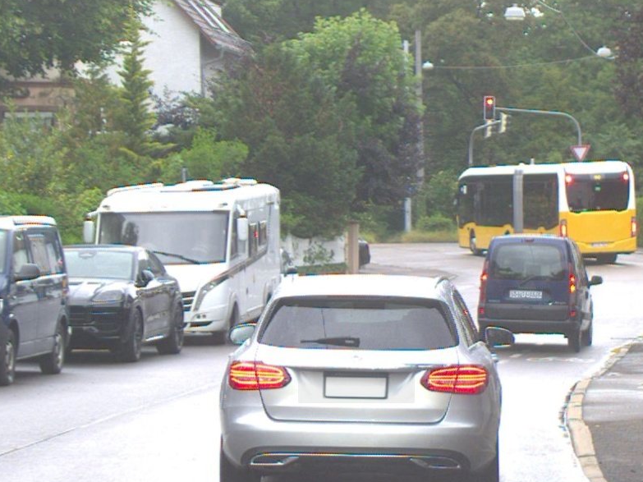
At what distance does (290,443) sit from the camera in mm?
16602

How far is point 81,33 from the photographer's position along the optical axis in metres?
64.8

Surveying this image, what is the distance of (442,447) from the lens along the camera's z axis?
16.5 metres

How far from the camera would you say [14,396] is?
31222 millimetres

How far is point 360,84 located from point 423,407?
203ft

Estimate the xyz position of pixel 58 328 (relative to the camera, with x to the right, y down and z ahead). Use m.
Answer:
(-3.21, 1.06, 34.22)

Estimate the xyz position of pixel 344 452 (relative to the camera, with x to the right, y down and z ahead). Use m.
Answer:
(0.13, 1.24, 16.51)

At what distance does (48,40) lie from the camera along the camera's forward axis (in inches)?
2549

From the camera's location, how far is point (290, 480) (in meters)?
16.6

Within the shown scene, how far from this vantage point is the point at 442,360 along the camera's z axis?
16.6 metres

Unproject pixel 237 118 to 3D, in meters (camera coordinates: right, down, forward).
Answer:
(-2.31, -3.34, 77.38)

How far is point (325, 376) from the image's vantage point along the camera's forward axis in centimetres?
1660

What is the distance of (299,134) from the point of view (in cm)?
7339
